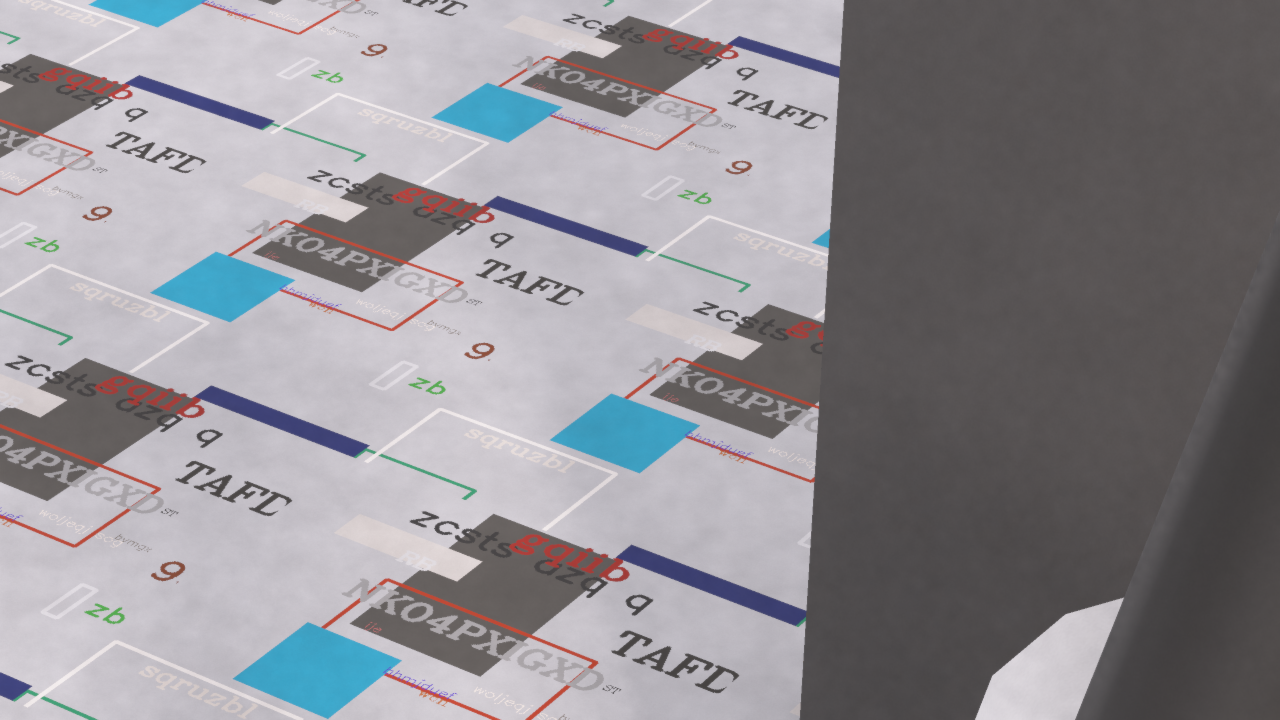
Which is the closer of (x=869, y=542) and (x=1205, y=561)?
(x=1205, y=561)

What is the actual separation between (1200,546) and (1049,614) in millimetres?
1116

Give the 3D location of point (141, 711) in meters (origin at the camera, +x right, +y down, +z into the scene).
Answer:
(-0.305, 0.215, 2.421)

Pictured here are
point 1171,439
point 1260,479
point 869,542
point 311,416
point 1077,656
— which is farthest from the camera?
point 311,416

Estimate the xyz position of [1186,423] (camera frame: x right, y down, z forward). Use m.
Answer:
(0.240, 0.028, 1.738)

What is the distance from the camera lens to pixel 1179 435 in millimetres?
1743

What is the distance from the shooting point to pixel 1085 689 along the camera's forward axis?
2.572 feet

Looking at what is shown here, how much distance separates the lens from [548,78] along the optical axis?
3.194 m

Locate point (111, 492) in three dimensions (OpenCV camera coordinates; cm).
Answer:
(-35.2, 8.8, 263.6)

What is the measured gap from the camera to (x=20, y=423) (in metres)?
2.709

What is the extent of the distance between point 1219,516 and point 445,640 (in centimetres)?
180.6

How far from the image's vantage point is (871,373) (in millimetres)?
1825

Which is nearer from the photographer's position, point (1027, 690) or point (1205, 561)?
point (1205, 561)

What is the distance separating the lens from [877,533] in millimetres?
1864

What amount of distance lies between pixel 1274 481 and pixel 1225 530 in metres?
0.017

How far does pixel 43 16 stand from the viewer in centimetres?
326.6

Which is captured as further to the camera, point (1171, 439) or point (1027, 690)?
point (1171, 439)

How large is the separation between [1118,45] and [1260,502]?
0.993 m

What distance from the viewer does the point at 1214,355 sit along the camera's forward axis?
1715mm

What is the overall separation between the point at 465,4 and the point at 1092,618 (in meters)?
2.541

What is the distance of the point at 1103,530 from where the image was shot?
1.789m

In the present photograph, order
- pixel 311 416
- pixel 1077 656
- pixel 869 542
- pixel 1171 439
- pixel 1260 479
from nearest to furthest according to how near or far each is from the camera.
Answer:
1. pixel 1260 479
2. pixel 1077 656
3. pixel 1171 439
4. pixel 869 542
5. pixel 311 416

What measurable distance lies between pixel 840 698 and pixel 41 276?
1.127 metres
